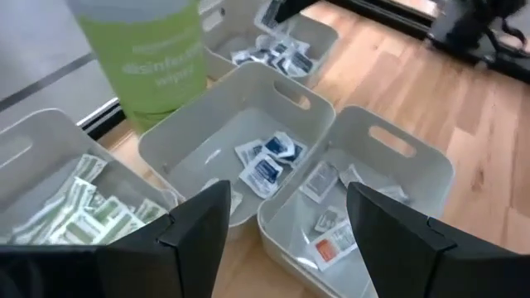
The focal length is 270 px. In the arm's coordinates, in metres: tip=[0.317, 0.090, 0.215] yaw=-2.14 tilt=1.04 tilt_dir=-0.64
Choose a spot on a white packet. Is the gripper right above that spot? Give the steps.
White packet: at (330, 247)
Where the gripper would land: below the picture
Gap right in the picture ~ 0.083 m
Gap up in the picture ~ 0.052 m
Picture right, in the arm's axes = (cos(yaw), sin(yaw)) = (cos(-2.14), sin(-2.14)) = (-0.539, -0.842)
Picture up, in the arm's axes = (-sin(yaw), cos(yaw)) = (0.842, -0.539)
Move = gap right * picture right + gap up * picture up = 0.083 * (-0.539, -0.842) + 0.052 * (0.842, -0.539) = (-0.001, -0.098) m
Goal = tip + move = (0.317, 0.090) + (-0.001, -0.098) = (0.316, -0.008) m
Length of the move = sqrt((-0.001)**2 + (-0.098)**2) = 0.098 m
Lined up (within 0.02 m)? 0.098 >= 0.02, so no
